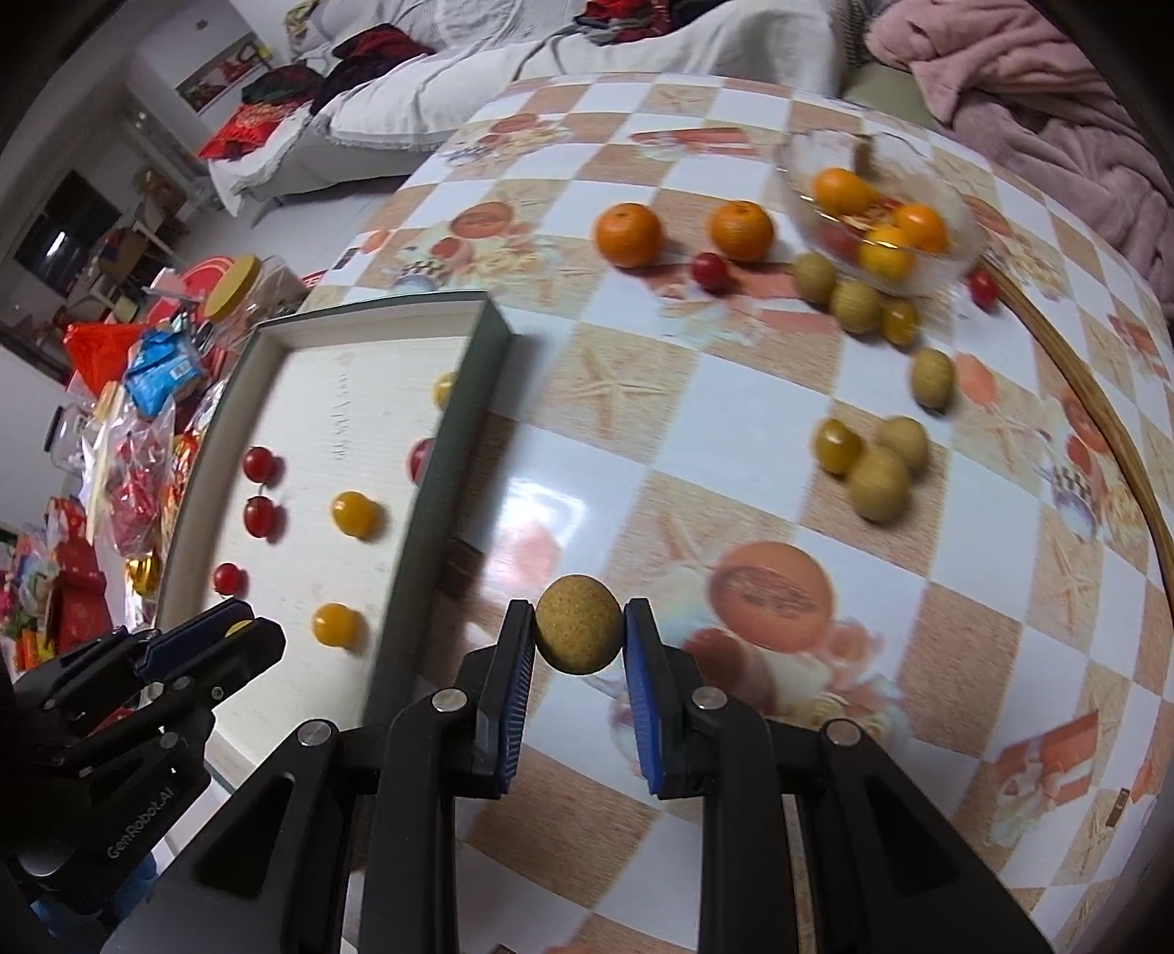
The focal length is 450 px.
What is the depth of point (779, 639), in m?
0.155
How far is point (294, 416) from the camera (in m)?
0.253
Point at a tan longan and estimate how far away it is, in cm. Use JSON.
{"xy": [578, 624], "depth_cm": 10.8}
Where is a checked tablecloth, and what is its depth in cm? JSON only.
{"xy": [918, 661], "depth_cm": 13.5}
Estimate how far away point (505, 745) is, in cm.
7.1
